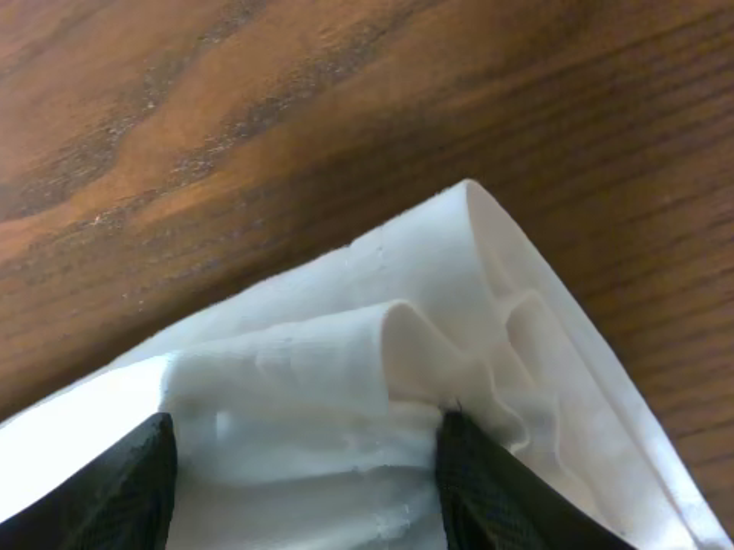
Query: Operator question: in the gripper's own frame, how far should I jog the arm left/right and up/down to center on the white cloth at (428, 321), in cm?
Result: 2.1 cm right, 2.6 cm up
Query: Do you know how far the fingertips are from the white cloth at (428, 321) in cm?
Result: around 3.4 cm
